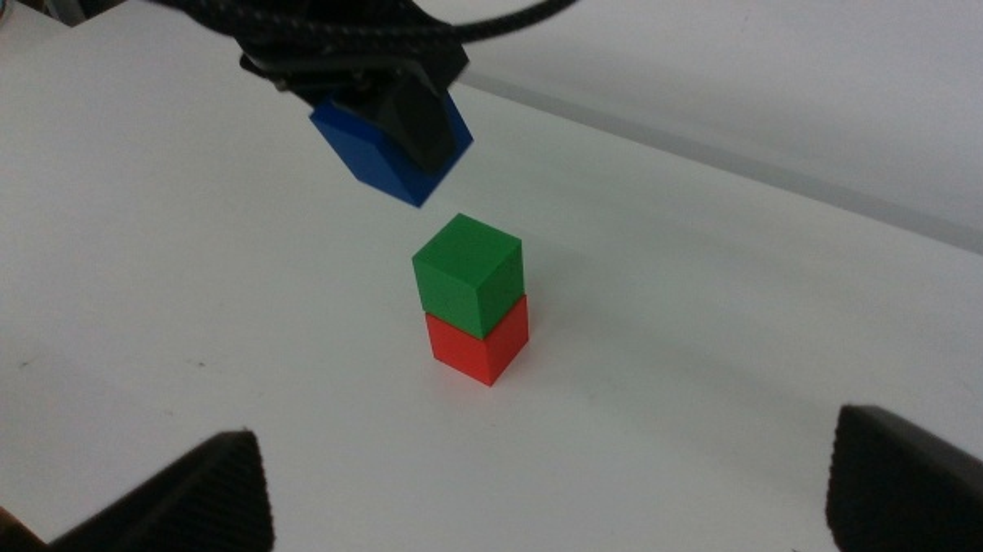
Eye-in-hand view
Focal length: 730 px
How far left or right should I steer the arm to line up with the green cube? Looks like 3.8cm left.
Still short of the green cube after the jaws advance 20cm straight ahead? Yes.
